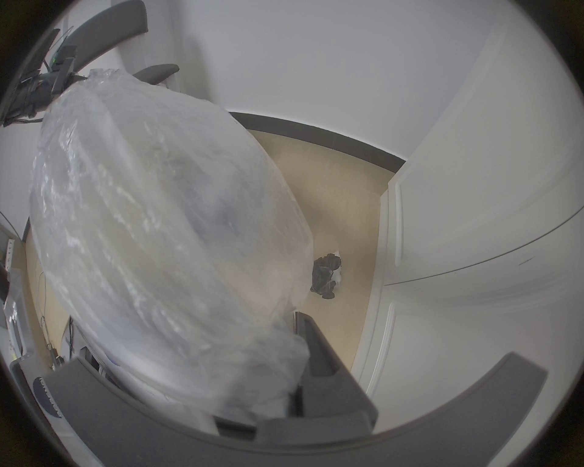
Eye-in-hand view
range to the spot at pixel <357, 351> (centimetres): 39
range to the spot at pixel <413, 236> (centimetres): 33
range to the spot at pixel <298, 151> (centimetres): 68
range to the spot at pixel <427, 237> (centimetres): 28
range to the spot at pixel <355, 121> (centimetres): 55
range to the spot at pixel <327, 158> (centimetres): 68
